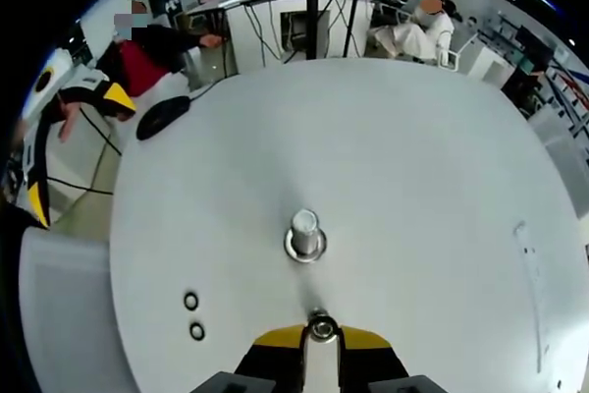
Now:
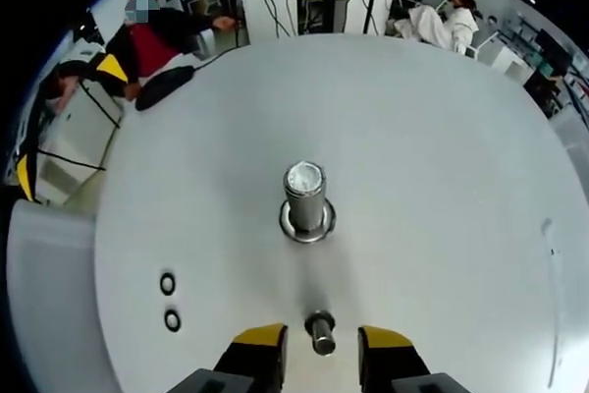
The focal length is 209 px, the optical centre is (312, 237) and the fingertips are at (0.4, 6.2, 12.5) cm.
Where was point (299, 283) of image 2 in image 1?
[302, 295]
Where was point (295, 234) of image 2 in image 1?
[297, 256]
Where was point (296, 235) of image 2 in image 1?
[297, 256]
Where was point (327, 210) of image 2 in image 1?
[320, 237]
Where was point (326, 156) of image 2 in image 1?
[315, 180]
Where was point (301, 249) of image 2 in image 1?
[302, 267]
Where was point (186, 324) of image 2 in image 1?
[210, 334]
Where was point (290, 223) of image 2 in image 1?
[291, 247]
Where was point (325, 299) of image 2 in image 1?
[323, 306]
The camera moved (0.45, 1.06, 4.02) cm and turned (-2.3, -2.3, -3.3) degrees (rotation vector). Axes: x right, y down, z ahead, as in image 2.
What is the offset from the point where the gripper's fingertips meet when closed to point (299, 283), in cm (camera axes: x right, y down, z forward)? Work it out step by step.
Same point in image 1: (302, 295)
Lens distortion: small
Corrected for the turn = (302, 295) rotated by (2.3, 2.3, 3.3) degrees = (307, 286)
Disparity in x = 307 - 299 = 8 px, too small to triangulate
Depth by eye: about 14.1 cm
Right of the camera = (x - centre x) * depth / focal length = (299 - 312) * 14.1 / 209 = -0.9 cm
Down from the camera = (y - centre y) * depth / focal length = (283 - 237) * 14.1 / 209 = 3.1 cm
Offset = (right, down, depth) - fingertips = (-0.9, 3.1, 14.1) - (0.4, 6.2, 12.5) = (-1.3, -3.1, 1.6) cm
Between the fingers? no
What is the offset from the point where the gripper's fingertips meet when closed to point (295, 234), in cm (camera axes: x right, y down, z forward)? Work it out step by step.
Same point in image 1: (297, 256)
Lens distortion: small
Corrected for the turn = (297, 256) rotated by (2.3, 2.3, 3.3) degrees = (305, 247)
Disparity in y = 247 - 234 = 13 px
Pixels from centre = 247 - 237 = 10 px
Depth = (focal length * move down - pixels from centre * move ahead) / disparity = (209 * 1.06 - 10 * 4.02) / 13 = (221.54 - 40.2) / 13 = 181.34 / 13 = 13.9 cm
Right of the camera = (x - centre x) * depth / focal length = (295 - 312) * 13.9 / 209 = -1.1 cm
Down from the camera = (y - centre y) * depth / focal length = (234 - 237) * 13.9 / 209 = -0.2 cm
Offset = (right, down, depth) - fingertips = (-1.1, -0.2, 13.9) - (0.4, 6.2, 12.5) = (-1.5, -6.4, 1.4) cm
Between the fingers? no
